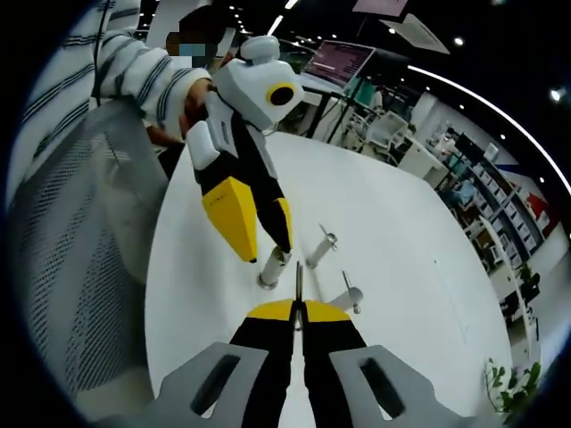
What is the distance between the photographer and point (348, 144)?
269.0 cm

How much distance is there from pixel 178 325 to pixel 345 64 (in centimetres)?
85.3

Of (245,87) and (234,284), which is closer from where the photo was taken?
(245,87)

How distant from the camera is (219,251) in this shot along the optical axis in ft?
0.731

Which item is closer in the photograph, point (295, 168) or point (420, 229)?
point (295, 168)

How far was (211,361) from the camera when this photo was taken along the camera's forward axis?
46mm

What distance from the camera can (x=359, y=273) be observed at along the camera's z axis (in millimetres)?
279

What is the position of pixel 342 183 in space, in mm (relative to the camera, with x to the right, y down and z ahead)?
(119, -88, 456)

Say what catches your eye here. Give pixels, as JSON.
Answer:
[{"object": "thin cotter pin", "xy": [299, 283]}]

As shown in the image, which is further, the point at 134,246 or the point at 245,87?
the point at 134,246

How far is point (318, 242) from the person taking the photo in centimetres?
29.4

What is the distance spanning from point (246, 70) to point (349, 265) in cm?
28.5

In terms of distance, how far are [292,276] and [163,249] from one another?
0.169m

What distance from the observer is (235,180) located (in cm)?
10.4

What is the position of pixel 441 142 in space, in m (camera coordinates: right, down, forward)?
(3.212, -1.669, 2.963)

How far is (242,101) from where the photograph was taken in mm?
133

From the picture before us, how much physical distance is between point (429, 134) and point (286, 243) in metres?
6.094

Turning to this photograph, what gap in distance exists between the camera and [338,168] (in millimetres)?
510
